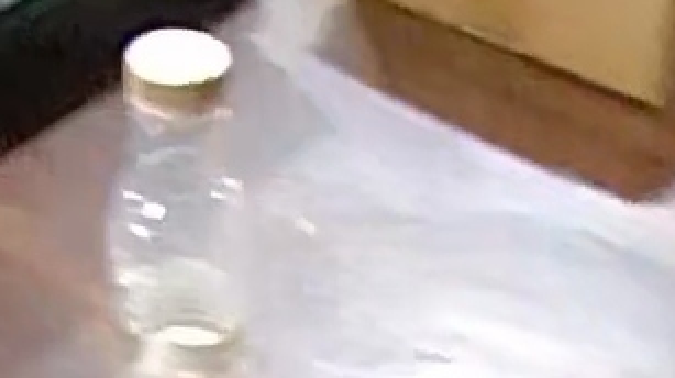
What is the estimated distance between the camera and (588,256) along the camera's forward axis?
81.5 cm

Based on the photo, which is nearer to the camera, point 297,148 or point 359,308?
point 359,308

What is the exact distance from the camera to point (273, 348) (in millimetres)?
737

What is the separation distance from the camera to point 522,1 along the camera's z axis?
3.389 ft

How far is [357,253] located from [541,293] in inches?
3.96

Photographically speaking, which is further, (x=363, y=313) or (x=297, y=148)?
(x=297, y=148)

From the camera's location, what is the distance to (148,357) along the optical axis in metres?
0.67

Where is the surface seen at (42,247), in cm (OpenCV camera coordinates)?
(-16.4, 3.2, 80.6)

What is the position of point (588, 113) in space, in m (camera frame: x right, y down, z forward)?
(0.154, -0.047, 0.930)

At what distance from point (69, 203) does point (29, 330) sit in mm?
84

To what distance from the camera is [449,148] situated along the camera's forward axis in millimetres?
890

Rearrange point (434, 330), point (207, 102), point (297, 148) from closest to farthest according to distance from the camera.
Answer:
1. point (207, 102)
2. point (434, 330)
3. point (297, 148)

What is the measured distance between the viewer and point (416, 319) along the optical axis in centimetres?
75.9

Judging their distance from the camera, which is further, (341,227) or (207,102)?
(341,227)

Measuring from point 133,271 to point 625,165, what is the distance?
40.0 cm

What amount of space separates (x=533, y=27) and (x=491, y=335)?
1.164 feet

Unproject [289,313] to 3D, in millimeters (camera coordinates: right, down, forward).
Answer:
(-25, 64, 757)

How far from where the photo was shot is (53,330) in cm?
77.2

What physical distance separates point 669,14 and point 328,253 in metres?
0.31

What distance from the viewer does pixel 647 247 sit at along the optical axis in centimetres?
82.2

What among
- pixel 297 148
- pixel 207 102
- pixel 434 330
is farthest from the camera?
pixel 297 148

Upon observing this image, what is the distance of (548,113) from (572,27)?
0.369 ft

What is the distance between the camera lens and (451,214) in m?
0.83
